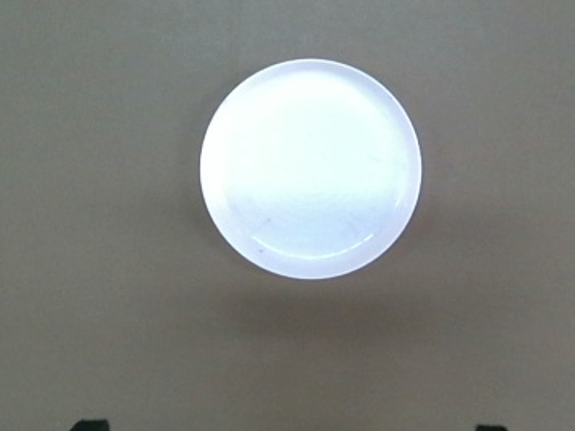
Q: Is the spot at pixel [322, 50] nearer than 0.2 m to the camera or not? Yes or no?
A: No
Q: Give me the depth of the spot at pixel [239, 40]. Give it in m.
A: 0.512
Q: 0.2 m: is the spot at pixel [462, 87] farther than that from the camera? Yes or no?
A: Yes
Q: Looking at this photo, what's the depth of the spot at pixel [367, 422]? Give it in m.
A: 0.571
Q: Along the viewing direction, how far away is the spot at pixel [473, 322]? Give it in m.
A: 0.548
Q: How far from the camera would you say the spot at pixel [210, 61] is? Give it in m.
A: 0.517
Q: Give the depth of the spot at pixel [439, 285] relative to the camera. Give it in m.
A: 0.543
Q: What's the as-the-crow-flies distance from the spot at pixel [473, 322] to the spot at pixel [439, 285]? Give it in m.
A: 0.047
